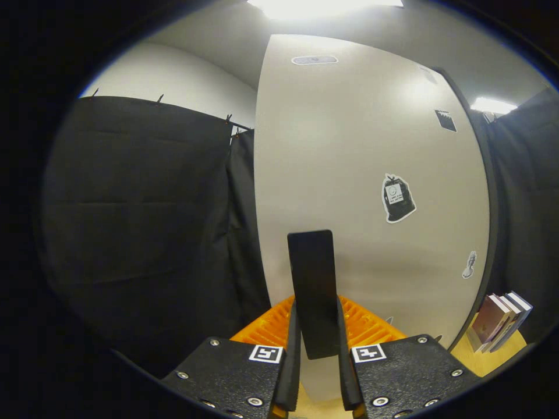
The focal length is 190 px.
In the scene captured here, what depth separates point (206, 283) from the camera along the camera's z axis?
37.42 inches

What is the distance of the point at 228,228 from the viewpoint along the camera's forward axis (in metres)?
1.202

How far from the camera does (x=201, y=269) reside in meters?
0.958

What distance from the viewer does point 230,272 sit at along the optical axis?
1123 millimetres

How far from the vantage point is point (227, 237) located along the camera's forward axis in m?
1.176

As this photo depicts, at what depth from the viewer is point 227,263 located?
112.0cm

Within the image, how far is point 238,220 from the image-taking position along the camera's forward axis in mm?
1189
